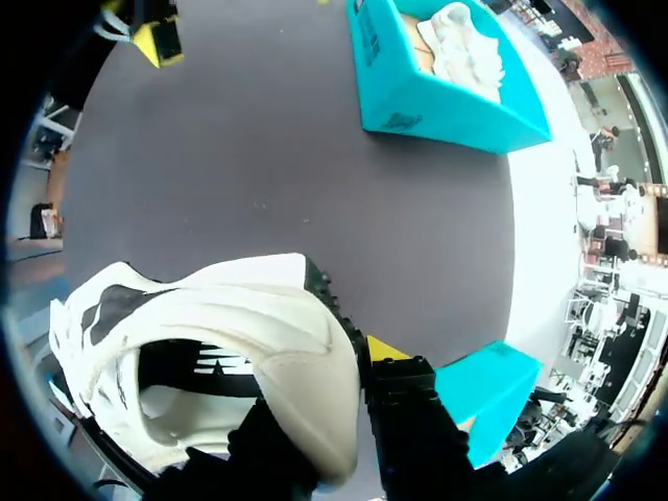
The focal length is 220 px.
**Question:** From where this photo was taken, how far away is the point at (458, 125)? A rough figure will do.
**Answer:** 23 centimeters.

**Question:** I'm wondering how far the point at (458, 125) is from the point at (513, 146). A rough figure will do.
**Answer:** 15 centimeters.

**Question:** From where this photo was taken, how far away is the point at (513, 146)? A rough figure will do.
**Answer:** 27 centimeters.

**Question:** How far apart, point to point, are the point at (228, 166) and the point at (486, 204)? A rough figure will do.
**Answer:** 42 centimeters.

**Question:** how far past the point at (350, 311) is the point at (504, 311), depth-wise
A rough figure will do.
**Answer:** 9 centimeters.

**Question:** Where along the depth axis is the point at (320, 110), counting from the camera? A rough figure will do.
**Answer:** 25 centimeters.

